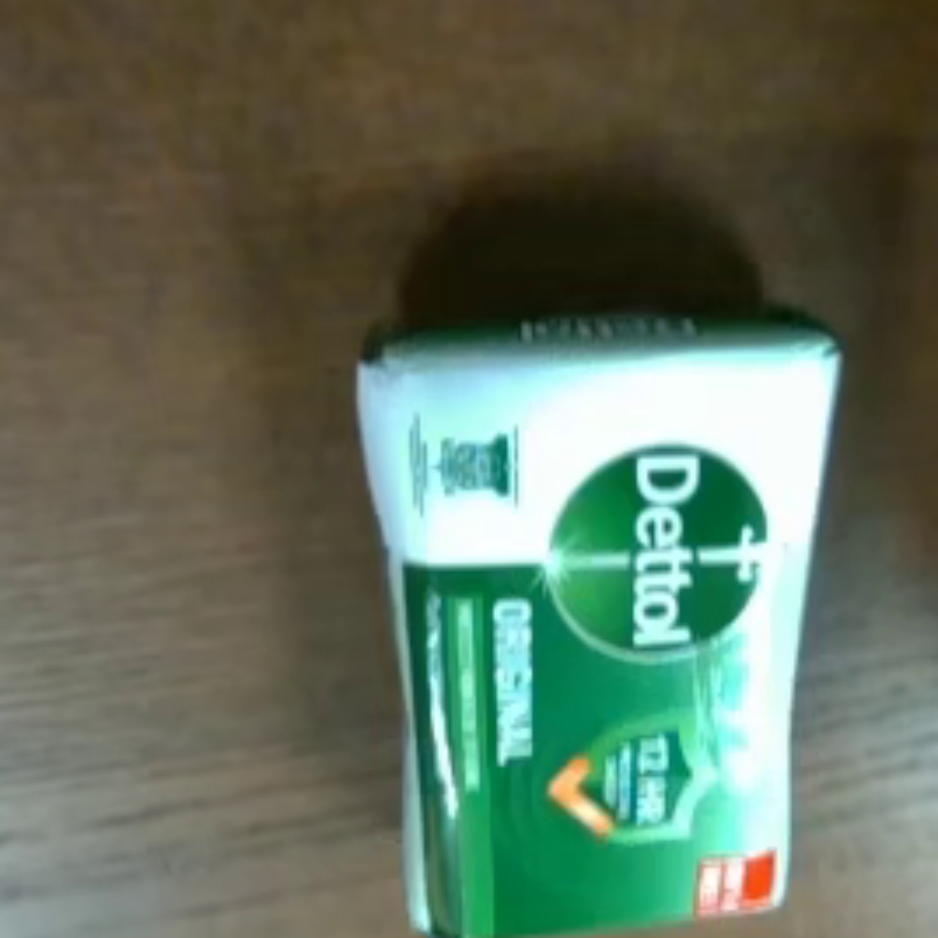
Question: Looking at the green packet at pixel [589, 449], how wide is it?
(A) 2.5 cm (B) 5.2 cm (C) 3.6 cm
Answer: (B) 5.2 cm

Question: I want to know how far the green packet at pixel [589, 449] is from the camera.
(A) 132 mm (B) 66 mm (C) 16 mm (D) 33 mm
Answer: (A) 132 mm

